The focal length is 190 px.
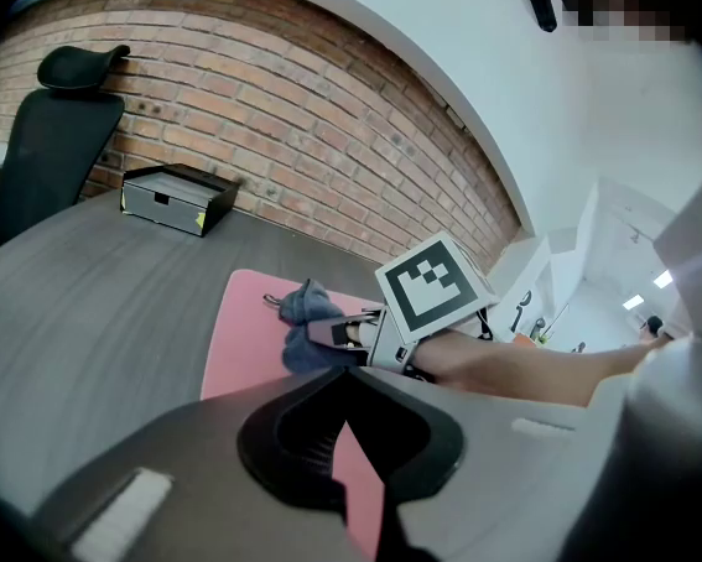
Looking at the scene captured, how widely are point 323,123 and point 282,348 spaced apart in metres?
0.60

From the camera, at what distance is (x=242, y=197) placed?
497mm

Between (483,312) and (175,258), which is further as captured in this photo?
(175,258)

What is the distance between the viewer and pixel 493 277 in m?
1.17

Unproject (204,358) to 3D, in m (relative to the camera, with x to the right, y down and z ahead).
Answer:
(-0.147, 0.079, 0.151)

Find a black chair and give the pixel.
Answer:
(51, 139)

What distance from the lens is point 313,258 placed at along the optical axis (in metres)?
0.51

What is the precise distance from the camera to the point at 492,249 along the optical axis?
105.9 centimetres

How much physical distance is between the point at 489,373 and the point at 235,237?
483mm

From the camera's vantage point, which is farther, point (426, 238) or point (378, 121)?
point (426, 238)

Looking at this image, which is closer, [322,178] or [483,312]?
[483,312]

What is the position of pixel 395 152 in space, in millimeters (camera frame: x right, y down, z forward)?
(158, -447, 570)

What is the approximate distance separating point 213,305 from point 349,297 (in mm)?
276

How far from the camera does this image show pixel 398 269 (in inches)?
5.67

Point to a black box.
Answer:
(175, 198)

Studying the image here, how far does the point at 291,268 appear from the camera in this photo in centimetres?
40.0

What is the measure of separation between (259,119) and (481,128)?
2.425 feet

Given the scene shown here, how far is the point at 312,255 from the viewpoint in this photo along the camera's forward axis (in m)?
0.52

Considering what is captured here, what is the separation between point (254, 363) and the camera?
0.18 meters
